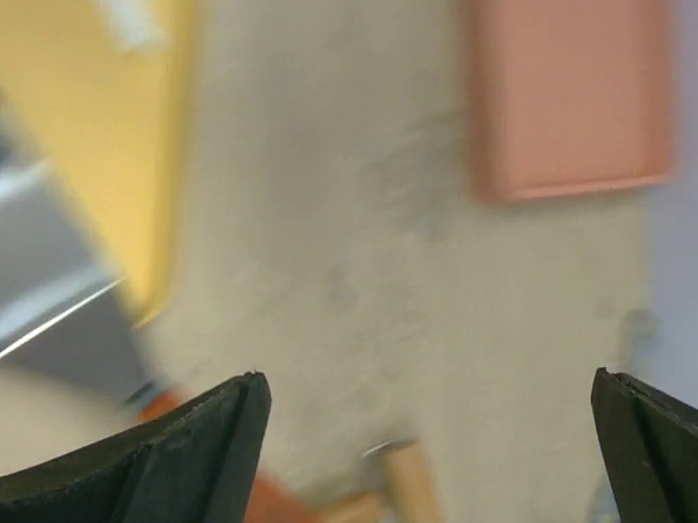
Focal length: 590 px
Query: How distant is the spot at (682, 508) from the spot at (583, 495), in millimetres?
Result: It comes to 527 mm.
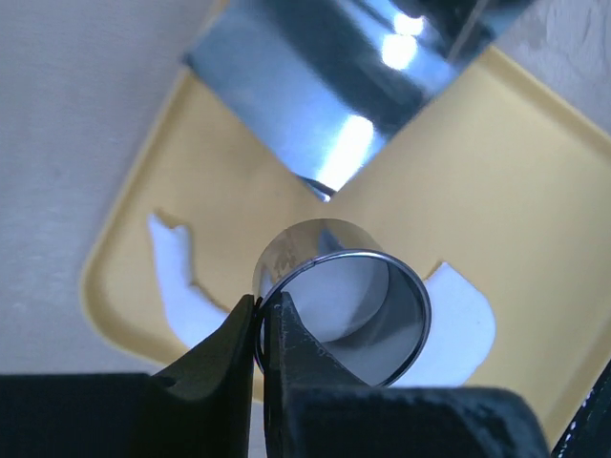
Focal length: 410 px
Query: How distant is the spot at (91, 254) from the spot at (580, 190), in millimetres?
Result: It comes to 278 mm.
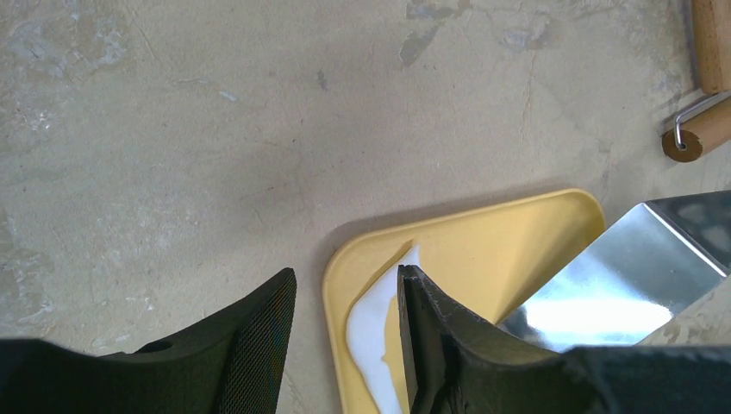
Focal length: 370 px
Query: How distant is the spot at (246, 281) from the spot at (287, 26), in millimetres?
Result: It comes to 147 mm.
